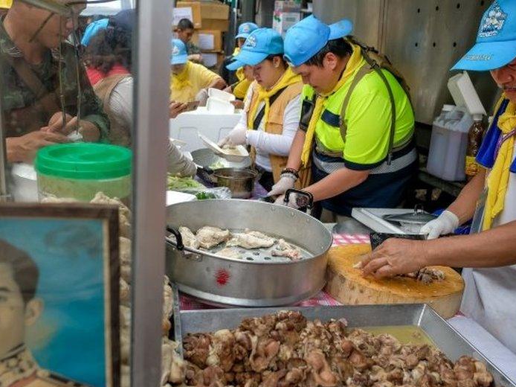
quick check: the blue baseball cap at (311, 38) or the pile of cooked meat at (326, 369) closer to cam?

The pile of cooked meat

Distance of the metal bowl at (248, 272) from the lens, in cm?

About 126.6 cm

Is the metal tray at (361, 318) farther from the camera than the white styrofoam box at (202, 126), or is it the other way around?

The white styrofoam box

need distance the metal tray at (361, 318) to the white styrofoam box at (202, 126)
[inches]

About 78.3 in

